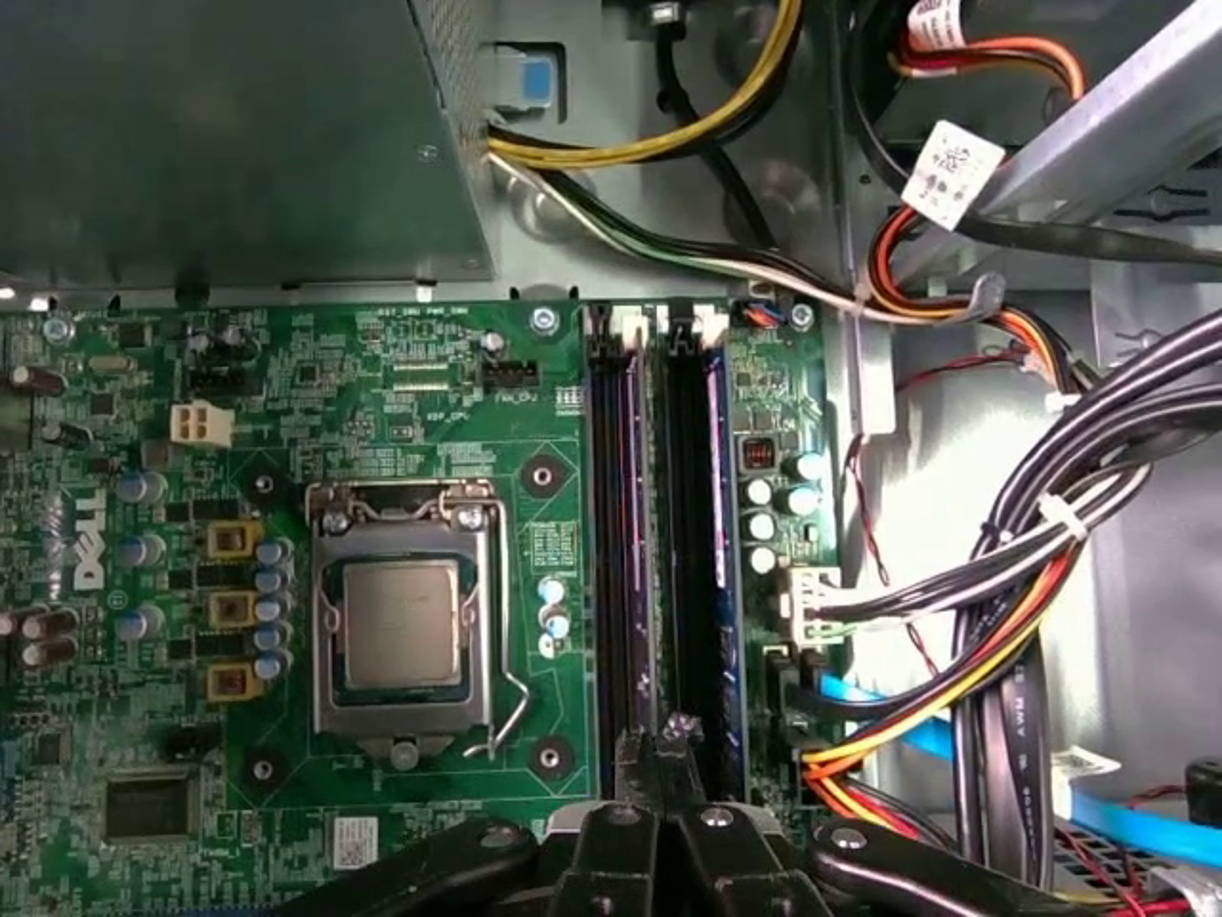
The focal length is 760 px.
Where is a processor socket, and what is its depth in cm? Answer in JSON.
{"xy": [401, 602], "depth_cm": 19.8}
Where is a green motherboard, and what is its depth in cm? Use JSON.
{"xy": [308, 591], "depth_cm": 20.1}
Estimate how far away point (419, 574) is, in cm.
19.9
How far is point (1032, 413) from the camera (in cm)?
23.3
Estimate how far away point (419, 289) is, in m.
0.218
